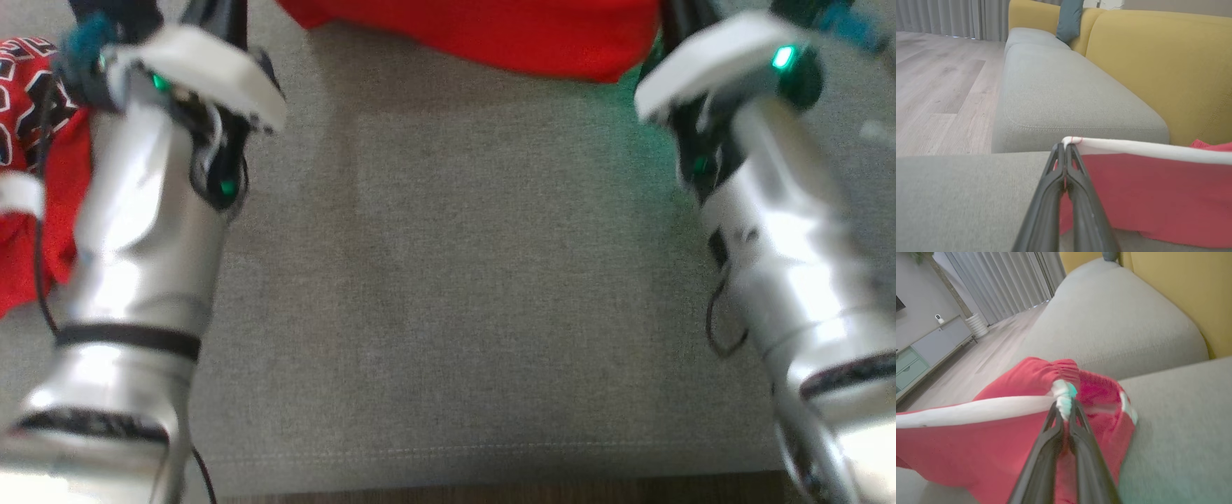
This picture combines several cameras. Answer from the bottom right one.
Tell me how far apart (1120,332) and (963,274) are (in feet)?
13.33

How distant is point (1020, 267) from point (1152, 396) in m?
3.74

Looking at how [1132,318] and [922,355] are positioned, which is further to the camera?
[922,355]

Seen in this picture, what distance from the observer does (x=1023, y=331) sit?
2345mm

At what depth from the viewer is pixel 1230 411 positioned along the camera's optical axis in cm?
15.5

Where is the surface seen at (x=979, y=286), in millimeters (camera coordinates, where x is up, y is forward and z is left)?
(1795, 3487, 1654)

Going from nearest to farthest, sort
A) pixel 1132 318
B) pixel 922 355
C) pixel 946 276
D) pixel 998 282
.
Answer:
1. pixel 1132 318
2. pixel 922 355
3. pixel 946 276
4. pixel 998 282

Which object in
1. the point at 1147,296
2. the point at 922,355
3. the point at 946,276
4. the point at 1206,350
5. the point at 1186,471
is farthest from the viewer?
the point at 946,276

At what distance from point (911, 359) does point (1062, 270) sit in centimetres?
272.4

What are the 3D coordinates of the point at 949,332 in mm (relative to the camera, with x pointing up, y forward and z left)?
(652, 2509, 1641)

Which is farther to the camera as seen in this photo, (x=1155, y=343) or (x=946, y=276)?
(x=946, y=276)

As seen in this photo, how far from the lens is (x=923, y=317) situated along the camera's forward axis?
254.9cm

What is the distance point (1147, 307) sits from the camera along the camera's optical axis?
488 millimetres

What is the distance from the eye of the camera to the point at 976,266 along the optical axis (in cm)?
329.1

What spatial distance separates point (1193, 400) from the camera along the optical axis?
0.595 feet

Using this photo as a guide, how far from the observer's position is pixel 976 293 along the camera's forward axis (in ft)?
11.70

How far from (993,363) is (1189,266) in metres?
1.74

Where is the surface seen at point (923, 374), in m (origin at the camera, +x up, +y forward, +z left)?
(0.045, 2.009, 1.667)

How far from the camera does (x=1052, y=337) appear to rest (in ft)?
1.82

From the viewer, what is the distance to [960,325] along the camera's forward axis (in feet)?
8.96

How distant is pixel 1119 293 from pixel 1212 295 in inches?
14.51

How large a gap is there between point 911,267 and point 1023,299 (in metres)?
1.76

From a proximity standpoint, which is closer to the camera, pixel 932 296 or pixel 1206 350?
pixel 1206 350
